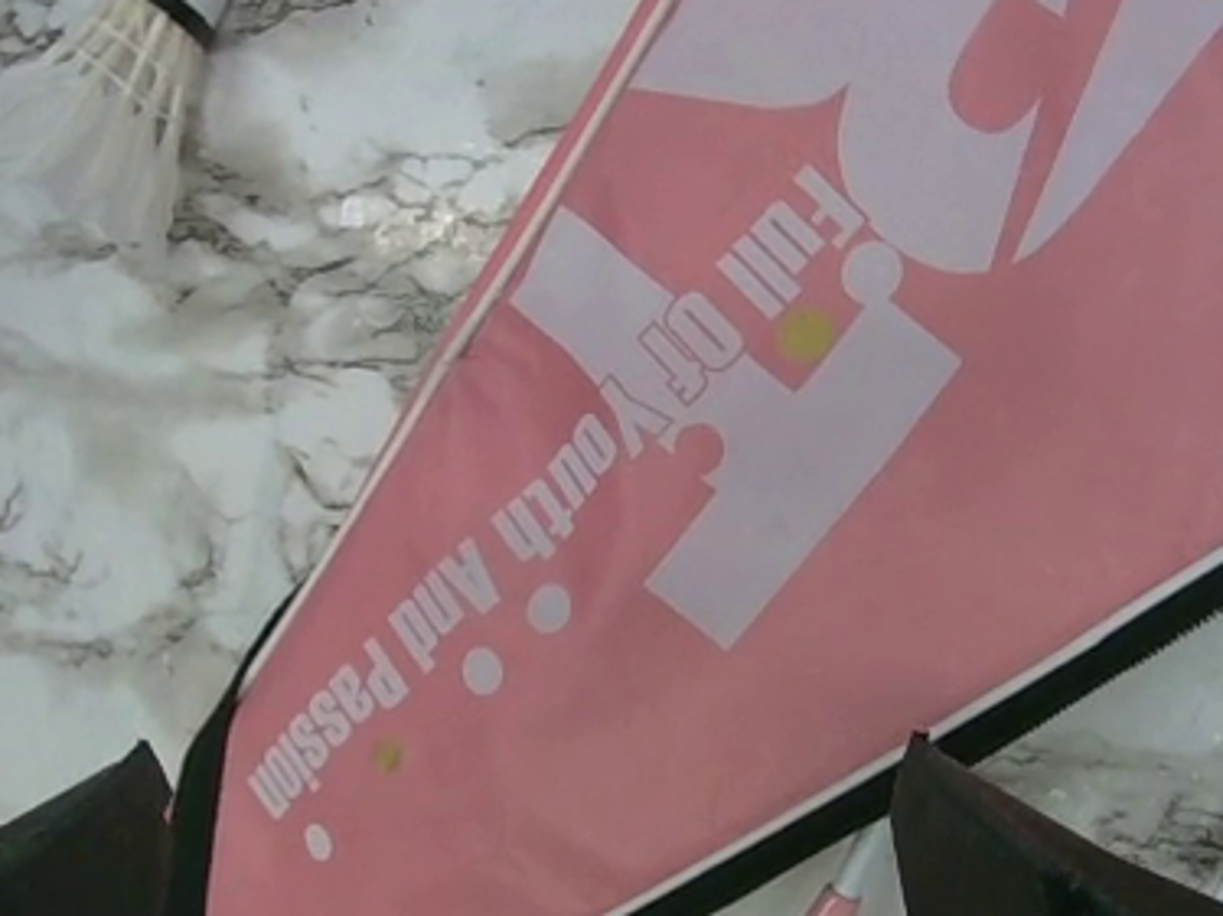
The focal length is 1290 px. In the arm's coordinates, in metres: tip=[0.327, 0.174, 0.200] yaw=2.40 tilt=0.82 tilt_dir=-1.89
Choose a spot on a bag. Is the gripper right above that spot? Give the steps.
Bag: at (1051, 213)
Spot straight below the gripper: (816, 611)
Error right in the image ≈ 0.046 m
Error up in the image ≈ 0.082 m
Image right, in the arm's axes = (cos(yaw), sin(yaw)) = (cos(2.40), sin(2.40)) = (-0.737, 0.675)
Image up, in the arm's axes = (-sin(yaw), cos(yaw)) = (-0.675, -0.737)
Move = error right * image right + error up * image up = 0.046 * (-0.737, 0.675) + 0.082 * (-0.675, -0.737) = (-0.089, -0.029) m
Goal = tip + move = (0.327, 0.174) + (-0.089, -0.029) = (0.238, 0.145) m
Distance to move = sqrt((-0.089)^2 + (-0.029)^2) = 0.094 m
Lined up (within 0.02 m)? 0.094 >= 0.02, so no
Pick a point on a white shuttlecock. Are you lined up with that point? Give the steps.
White shuttlecock: at (89, 115)
Spot straight below the gripper: (816, 611)
Error right in the image ≈ -0.189 m
Error up in the image ≈ 0.122 m
Image right, in the arm's axes = (cos(yaw), sin(yaw)) = (cos(2.40), sin(2.40)) = (-0.737, 0.675)
Image up, in the arm's axes = (-sin(yaw), cos(yaw)) = (-0.675, -0.737)
Move = error right * image right + error up * image up = -0.189 * (-0.737, 0.675) + 0.122 * (-0.675, -0.737) = (0.057, -0.217) m
Goal = tip + move = (0.327, 0.174) + (0.057, -0.217) = (0.384, -0.043) m
Distance to move = sqrt(0.057^2 + (-0.217)^2) = 0.224 m
Lined up (within 0.02 m)? 0.224 >= 0.02, so no
